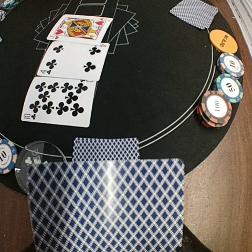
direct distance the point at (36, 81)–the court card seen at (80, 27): 10.2 cm
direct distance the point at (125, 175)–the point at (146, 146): 11.8 cm
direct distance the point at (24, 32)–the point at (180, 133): 28.1 cm
